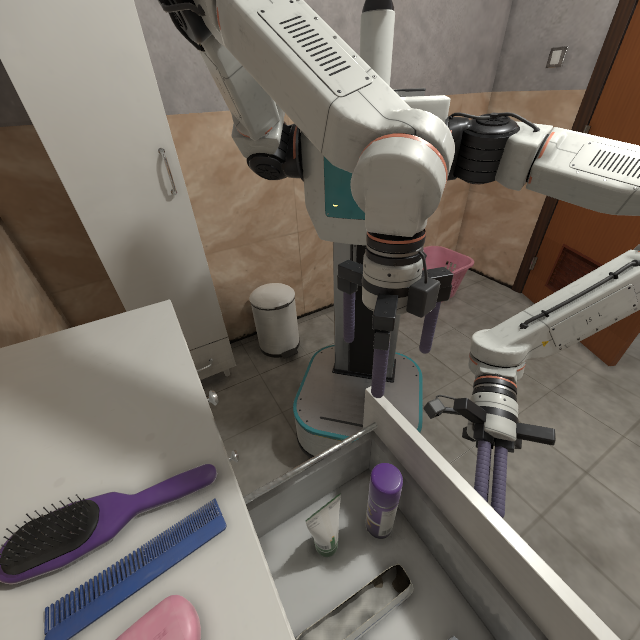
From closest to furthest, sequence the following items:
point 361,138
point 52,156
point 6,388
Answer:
point 361,138 < point 6,388 < point 52,156

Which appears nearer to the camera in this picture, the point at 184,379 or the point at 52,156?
the point at 184,379

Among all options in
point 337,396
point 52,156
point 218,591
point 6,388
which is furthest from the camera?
point 337,396

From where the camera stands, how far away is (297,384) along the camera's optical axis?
65.29 inches

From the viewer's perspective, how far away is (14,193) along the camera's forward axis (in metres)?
1.133

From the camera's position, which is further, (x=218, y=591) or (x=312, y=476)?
(x=312, y=476)

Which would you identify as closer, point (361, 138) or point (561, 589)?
point (361, 138)

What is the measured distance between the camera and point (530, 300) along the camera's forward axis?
2.198 metres

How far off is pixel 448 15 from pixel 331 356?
73.35 inches

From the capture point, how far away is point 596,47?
1.537m

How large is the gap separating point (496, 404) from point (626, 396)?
1.617 metres

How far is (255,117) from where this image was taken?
601 mm

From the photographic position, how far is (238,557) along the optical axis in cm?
33.8

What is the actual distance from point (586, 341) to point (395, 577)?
75.67 inches

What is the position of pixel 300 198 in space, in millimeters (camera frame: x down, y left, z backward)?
(-665, 107, -1705)

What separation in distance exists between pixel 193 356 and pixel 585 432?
1798mm

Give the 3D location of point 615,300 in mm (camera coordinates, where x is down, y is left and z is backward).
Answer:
(-30, -458, -483)

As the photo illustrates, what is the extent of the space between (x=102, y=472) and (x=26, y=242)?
1272mm

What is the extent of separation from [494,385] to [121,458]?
22.20 inches

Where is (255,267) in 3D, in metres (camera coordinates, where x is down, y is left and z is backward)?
(-0.299, 0.367, -1.775)

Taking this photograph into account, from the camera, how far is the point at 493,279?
2.430 meters

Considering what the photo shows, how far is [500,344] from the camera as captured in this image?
20.32 inches

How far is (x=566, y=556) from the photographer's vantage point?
1015 millimetres
